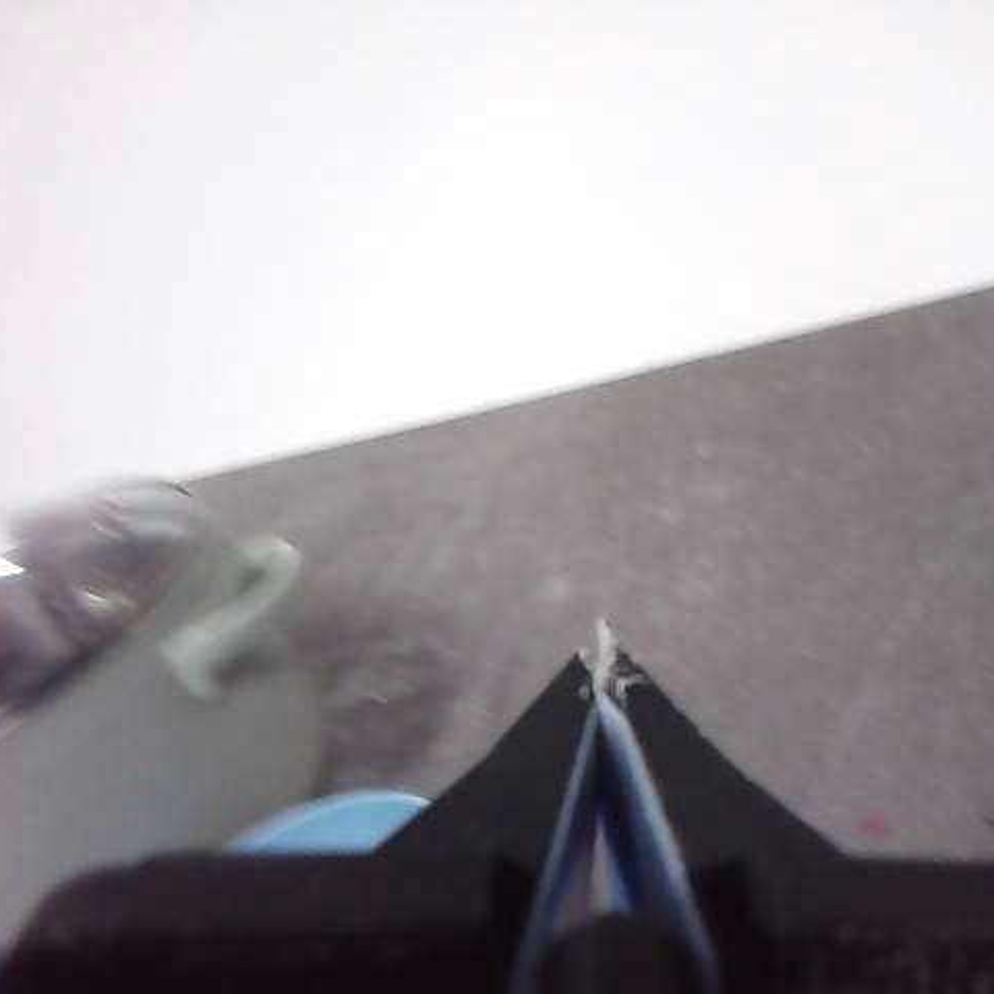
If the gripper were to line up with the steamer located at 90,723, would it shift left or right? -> left
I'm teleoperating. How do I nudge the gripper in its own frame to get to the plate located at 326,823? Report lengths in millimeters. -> 97 left, 155 down, 150 forward
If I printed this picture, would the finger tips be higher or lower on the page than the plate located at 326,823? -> higher
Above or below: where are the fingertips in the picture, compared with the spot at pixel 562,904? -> above
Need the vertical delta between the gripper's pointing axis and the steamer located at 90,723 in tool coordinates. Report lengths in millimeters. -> 107 down
